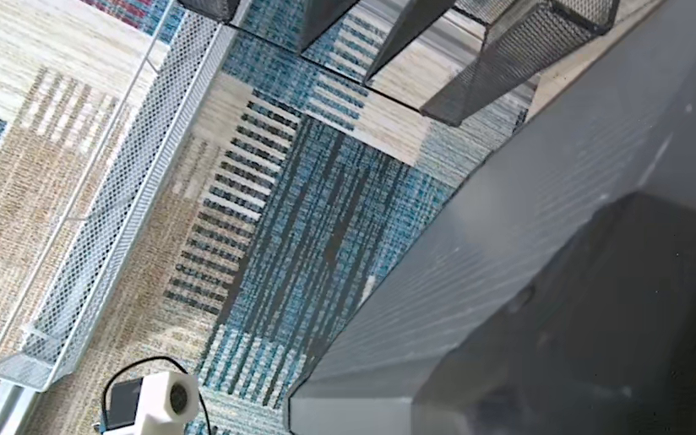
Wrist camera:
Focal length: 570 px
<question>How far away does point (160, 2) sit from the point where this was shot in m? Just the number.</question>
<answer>0.730</answer>
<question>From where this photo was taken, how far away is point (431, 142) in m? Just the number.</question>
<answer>0.752</answer>
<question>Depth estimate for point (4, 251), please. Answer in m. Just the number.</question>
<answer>0.705</answer>
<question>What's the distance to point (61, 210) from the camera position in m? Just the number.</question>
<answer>0.712</answer>
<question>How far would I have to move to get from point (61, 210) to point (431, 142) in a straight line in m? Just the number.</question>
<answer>0.415</answer>
